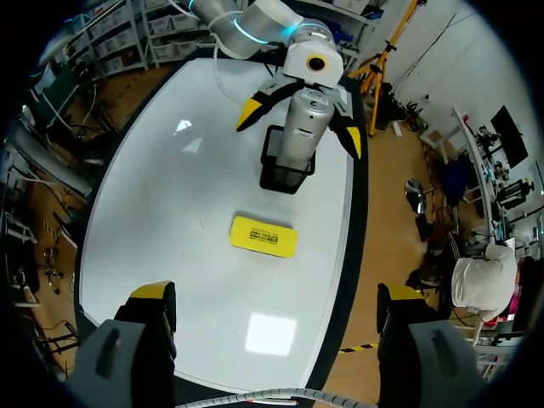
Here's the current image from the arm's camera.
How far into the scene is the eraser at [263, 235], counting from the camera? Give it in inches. ~11 in.
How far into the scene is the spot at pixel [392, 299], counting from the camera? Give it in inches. ~3 in.
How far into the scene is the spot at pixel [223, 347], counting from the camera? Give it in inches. ~10 in.
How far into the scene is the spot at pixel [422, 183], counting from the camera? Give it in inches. ~58 in.
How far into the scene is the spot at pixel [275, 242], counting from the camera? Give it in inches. ~11 in.
